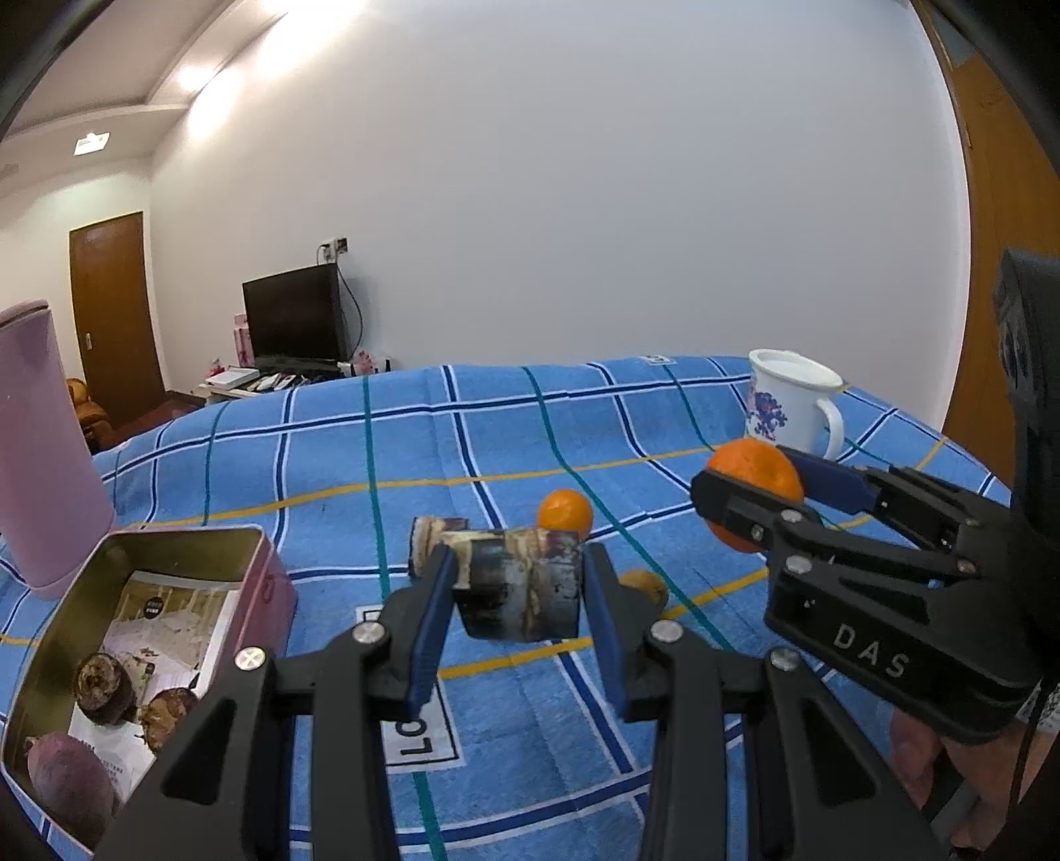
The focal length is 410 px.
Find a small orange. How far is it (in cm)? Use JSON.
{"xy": [564, 509], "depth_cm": 24.1}
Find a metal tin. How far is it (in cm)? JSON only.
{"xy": [517, 590], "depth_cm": 10.9}
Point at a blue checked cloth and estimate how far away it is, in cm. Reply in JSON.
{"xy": [517, 760], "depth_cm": 12.6}
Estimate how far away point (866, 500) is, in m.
0.117
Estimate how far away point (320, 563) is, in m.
0.226
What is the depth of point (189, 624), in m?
0.164
